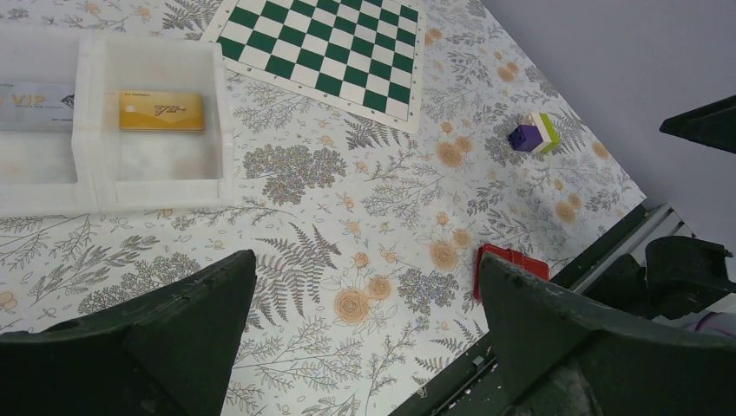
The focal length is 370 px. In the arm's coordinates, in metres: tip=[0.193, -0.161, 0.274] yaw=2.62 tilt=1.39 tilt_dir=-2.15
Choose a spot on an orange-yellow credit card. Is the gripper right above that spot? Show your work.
Orange-yellow credit card: at (154, 110)
Spot straight below the gripper: (276, 354)
Gap right in the image ~ -0.173 m
Gap up in the image ~ 0.252 m
Image right, in the arm's axes = (cos(yaw), sin(yaw)) = (cos(2.62), sin(2.62)) = (-0.867, 0.498)
Image up, in the arm's axes = (-sin(yaw), cos(yaw)) = (-0.498, -0.867)
Move = gap right * image right + gap up * image up = -0.173 * (-0.867, 0.498) + 0.252 * (-0.498, -0.867) = (0.024, -0.305) m
New position = tip + move = (0.193, -0.161) + (0.024, -0.305) = (0.217, -0.466) m
Length of the move = sqrt(0.024**2 + (-0.305)**2) = 0.306 m
Lined up (within 0.02 m)? 0.306 >= 0.02, so no
